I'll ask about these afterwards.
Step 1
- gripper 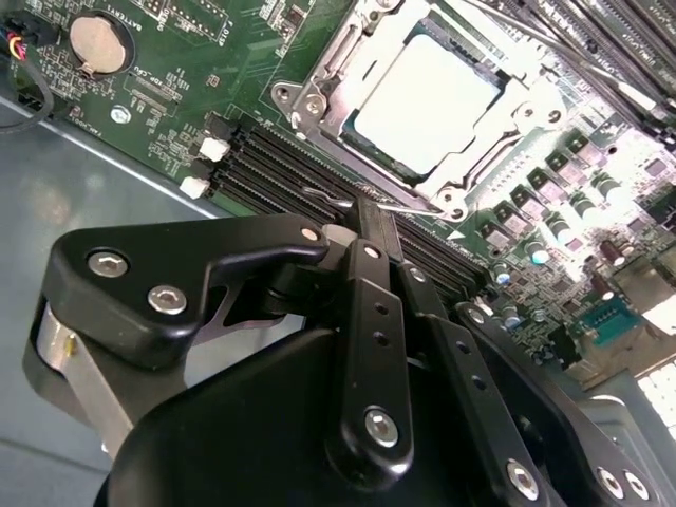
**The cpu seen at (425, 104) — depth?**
I'd estimate 159 mm.

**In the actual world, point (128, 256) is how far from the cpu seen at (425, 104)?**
My estimate is 123 mm.

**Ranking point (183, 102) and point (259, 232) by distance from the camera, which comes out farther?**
Point (183, 102), I'd say.

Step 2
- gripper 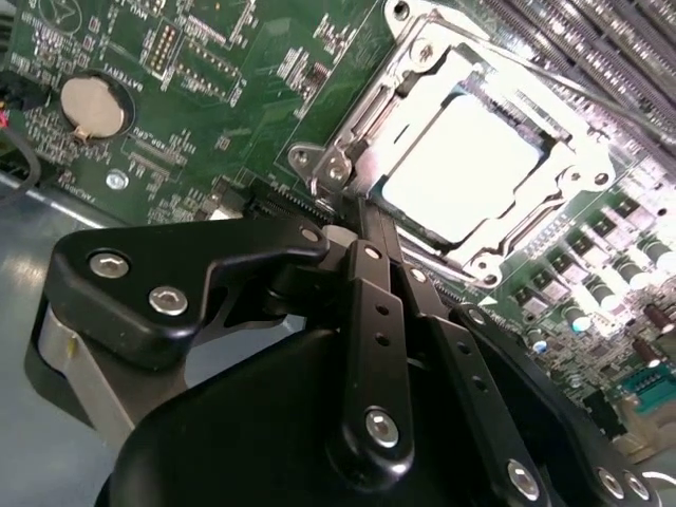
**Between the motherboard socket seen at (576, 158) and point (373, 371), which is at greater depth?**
The motherboard socket seen at (576, 158) sits farther back.

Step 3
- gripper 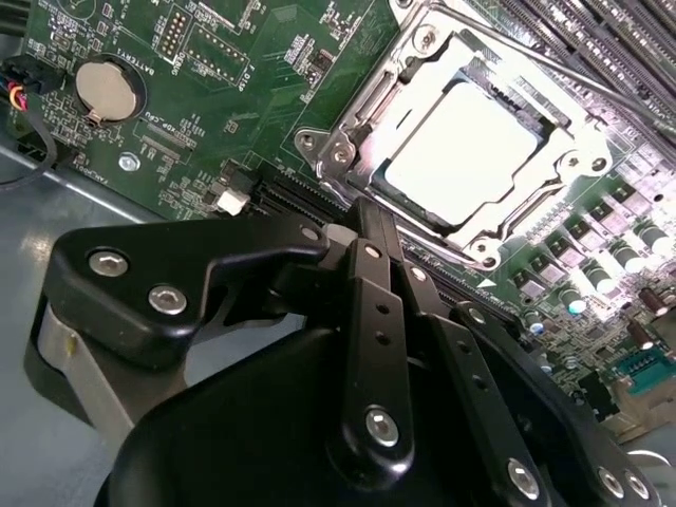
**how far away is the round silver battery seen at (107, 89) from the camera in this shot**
The round silver battery seen at (107, 89) sits about 140 mm away.

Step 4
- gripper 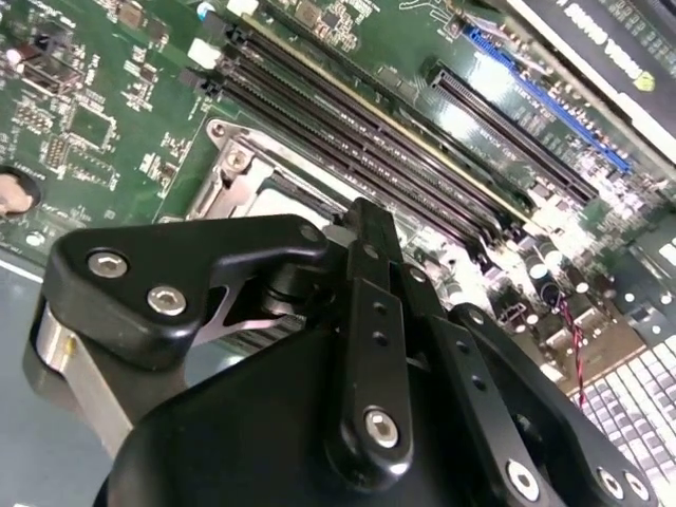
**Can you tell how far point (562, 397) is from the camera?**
Close to 95 mm.

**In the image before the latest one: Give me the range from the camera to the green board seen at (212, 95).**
The camera is 146 mm from the green board seen at (212, 95).

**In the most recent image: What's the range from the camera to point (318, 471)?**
Looks like 59 mm.

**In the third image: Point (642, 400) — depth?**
Estimated at 208 mm.

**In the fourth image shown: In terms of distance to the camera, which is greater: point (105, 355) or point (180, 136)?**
It's point (180, 136).

